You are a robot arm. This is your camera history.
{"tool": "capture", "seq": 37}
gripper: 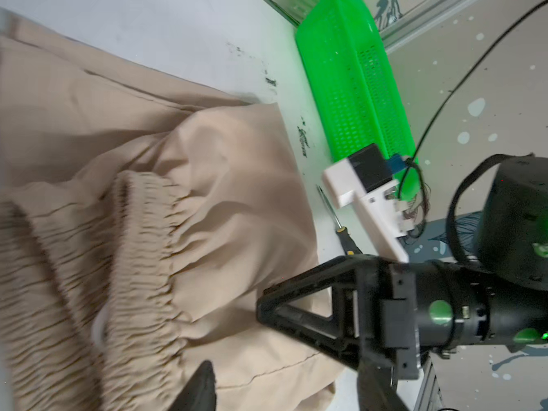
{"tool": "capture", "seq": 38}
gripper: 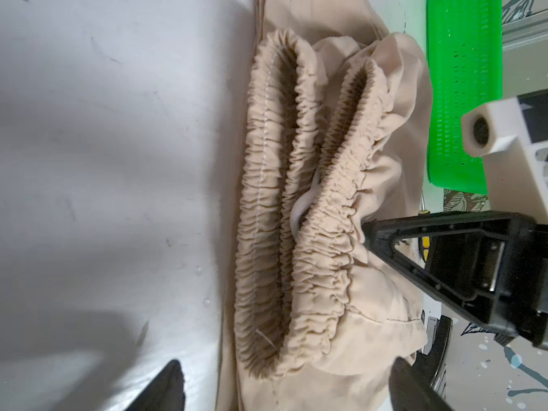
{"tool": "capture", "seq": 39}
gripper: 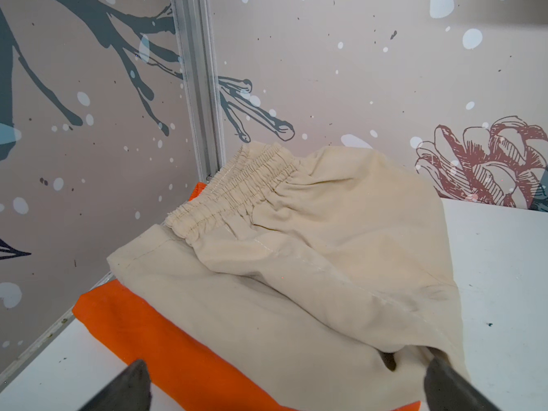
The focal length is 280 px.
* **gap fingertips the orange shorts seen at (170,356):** 146mm.
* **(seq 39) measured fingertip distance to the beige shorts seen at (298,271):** 118mm.
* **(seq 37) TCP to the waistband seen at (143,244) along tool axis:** 67mm.
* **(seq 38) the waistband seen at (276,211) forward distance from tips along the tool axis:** 60mm.
